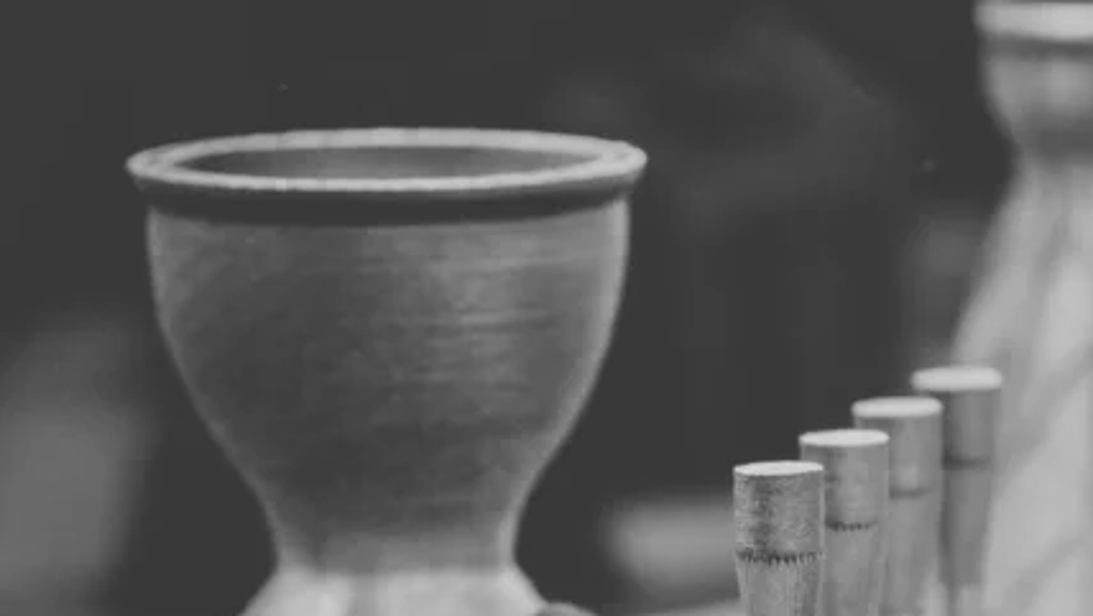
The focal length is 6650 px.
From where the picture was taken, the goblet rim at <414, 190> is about 122 cm away.
